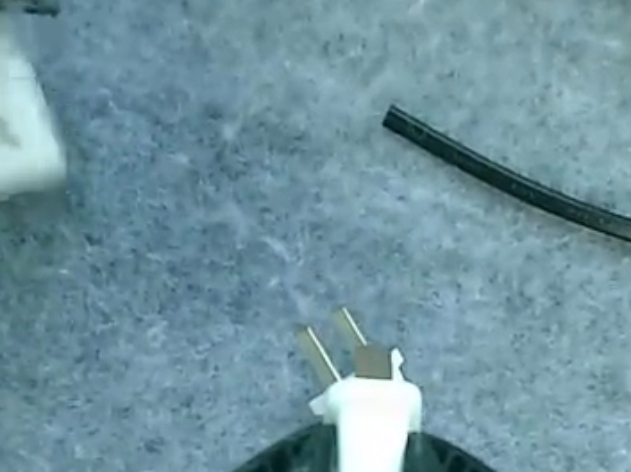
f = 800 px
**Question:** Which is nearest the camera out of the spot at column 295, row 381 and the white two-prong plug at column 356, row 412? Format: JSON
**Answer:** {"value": "white two-prong plug at column 356, row 412"}

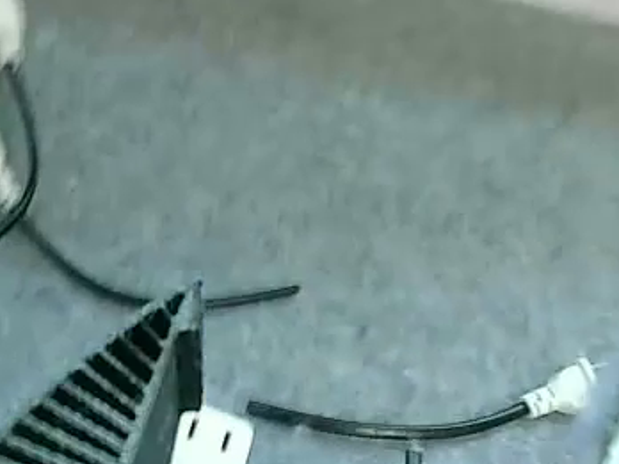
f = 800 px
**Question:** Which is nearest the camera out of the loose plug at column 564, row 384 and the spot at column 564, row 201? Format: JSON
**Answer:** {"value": "loose plug at column 564, row 384"}

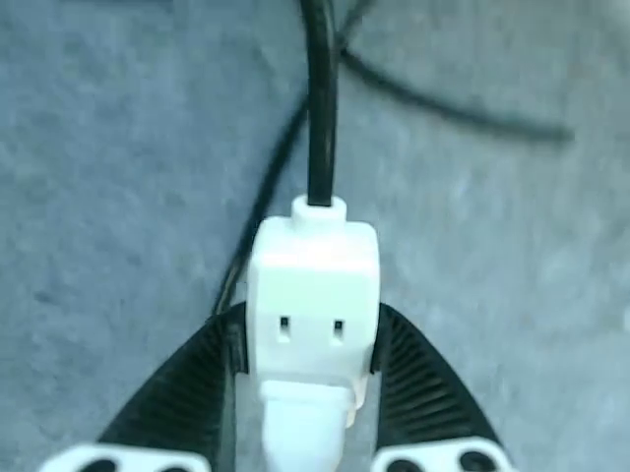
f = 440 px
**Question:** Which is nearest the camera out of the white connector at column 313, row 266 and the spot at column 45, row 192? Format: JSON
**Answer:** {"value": "white connector at column 313, row 266"}

